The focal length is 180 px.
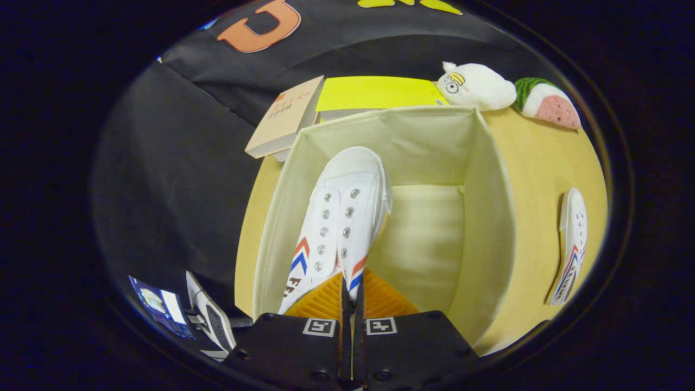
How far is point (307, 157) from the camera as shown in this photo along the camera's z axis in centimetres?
19.3

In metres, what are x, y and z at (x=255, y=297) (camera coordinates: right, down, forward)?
(-0.089, 0.103, 0.116)

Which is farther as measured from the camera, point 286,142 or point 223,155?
point 223,155

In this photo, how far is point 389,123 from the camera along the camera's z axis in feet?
0.505

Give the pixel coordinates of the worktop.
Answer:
(535, 163)

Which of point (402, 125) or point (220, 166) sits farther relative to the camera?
point (220, 166)

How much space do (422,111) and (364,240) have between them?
0.137 m

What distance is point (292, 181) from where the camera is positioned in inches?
6.84

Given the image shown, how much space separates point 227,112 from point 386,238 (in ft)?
2.842

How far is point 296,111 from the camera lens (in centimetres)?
30.9

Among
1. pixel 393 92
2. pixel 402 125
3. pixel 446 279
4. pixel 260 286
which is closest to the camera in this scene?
pixel 260 286

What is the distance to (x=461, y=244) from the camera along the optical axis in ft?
0.672

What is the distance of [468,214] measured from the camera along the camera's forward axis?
0.639 ft

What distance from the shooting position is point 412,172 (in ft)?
0.762

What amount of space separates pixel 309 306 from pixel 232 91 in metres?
0.862

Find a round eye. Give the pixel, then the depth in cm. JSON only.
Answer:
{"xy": [453, 88], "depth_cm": 23.2}

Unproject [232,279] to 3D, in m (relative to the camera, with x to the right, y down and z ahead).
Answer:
(-0.643, 0.488, 0.665)

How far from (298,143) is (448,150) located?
0.171m

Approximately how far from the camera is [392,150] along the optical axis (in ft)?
0.635

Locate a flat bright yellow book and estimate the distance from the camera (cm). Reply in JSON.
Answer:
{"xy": [375, 91], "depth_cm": 28.5}

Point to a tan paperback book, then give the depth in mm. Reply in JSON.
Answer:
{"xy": [285, 117], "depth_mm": 317}

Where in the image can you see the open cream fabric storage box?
(488,218)
